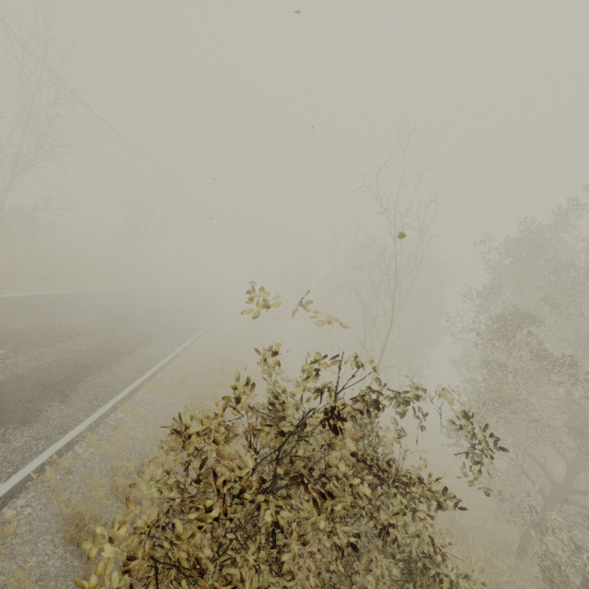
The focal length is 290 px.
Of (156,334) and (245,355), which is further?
(245,355)

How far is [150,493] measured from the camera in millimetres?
6723

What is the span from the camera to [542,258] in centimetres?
1452

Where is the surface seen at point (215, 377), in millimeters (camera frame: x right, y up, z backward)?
(-3920, -4149, -14672)

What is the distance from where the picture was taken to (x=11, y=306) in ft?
40.1

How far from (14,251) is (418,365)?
1240 inches

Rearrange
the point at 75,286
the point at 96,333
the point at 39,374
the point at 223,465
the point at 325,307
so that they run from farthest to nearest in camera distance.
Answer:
the point at 325,307
the point at 75,286
the point at 96,333
the point at 39,374
the point at 223,465

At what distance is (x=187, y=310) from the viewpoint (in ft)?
86.5

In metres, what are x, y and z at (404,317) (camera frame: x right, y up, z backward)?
(11.02, -2.35, -29.50)

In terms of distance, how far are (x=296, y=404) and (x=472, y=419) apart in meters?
2.93

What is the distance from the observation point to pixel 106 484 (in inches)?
271

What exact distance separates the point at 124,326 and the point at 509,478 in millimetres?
21408

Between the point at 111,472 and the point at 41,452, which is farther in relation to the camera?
the point at 111,472

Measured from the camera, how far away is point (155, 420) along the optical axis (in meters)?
9.99

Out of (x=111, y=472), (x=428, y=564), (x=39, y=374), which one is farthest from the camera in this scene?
(x=39, y=374)

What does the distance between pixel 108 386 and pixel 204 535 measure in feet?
28.4

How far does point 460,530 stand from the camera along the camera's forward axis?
494 inches

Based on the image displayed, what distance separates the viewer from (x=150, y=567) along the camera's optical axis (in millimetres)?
3404

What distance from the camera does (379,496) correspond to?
13.3ft

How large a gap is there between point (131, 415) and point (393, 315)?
36.4 feet

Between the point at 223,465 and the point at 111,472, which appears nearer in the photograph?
the point at 223,465

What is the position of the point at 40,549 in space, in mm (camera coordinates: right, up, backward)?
(-4412, -4444, -5125)

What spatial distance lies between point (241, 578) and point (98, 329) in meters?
13.8
